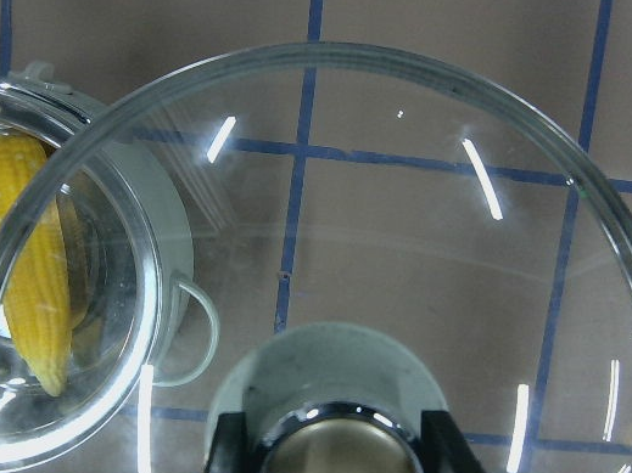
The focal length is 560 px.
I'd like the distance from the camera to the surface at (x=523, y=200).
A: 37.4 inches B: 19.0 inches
B
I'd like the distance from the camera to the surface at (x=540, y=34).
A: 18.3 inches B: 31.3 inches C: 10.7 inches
A
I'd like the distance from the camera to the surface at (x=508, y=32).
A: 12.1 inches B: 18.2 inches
B
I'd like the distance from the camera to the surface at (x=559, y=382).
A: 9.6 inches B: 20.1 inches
B
